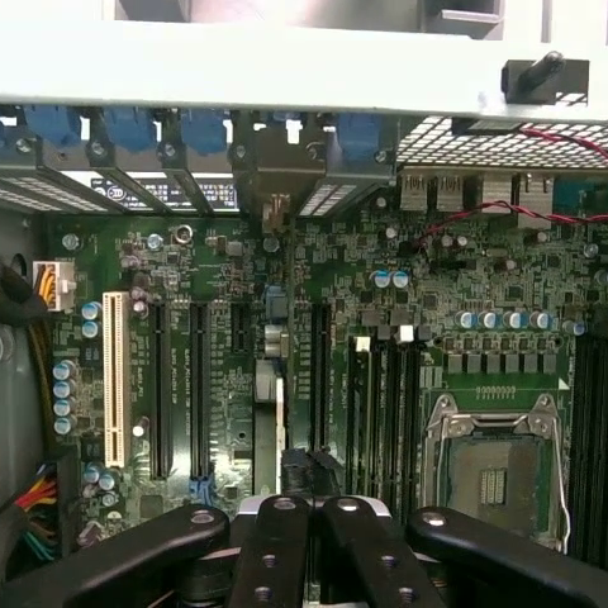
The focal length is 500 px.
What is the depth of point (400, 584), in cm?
7.8
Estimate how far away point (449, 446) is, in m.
0.265
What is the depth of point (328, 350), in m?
0.256
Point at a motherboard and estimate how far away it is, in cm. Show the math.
Location: (224, 342)
Edge pixels: (59, 366), (581, 369)
Span in the image = √((581 - 59)² + (369 - 366)²) = 522 px
True span ≈ 27.2 cm
Depth = focal length · true span / span in the image = 500 · 27.2 / 522 = 26.1 cm
